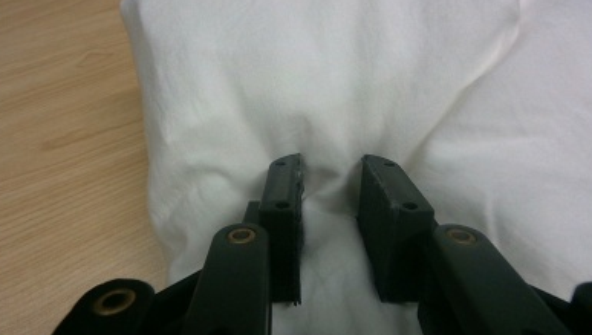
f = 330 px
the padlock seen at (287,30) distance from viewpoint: not found
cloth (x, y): (322,75)
